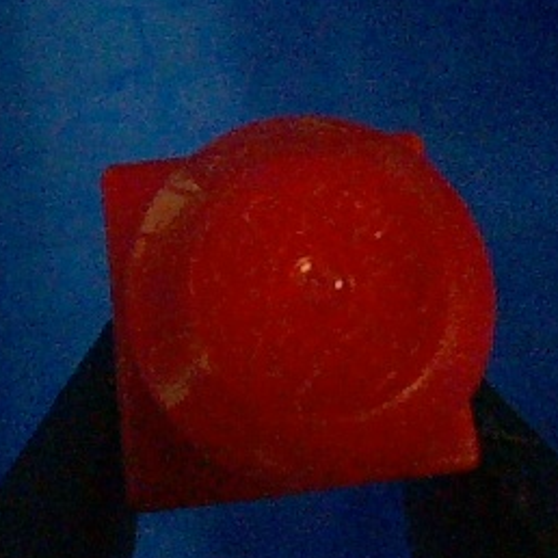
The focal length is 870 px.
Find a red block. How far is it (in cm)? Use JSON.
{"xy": [308, 299], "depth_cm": 6.9}
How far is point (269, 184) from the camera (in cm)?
7.3
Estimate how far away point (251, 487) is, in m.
0.072
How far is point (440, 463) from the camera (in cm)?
7.0
